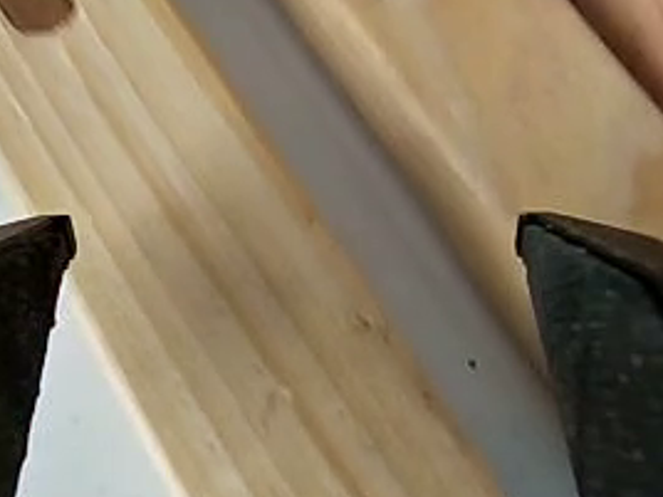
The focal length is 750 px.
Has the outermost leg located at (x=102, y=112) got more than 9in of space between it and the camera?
No.
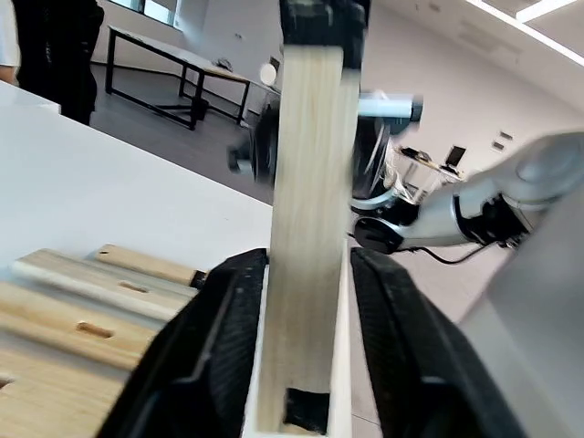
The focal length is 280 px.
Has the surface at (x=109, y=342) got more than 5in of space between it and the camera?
Yes.
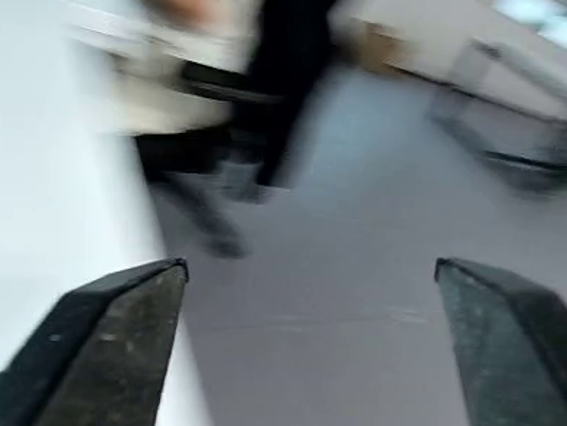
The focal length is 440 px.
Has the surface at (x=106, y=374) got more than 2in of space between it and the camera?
Yes.
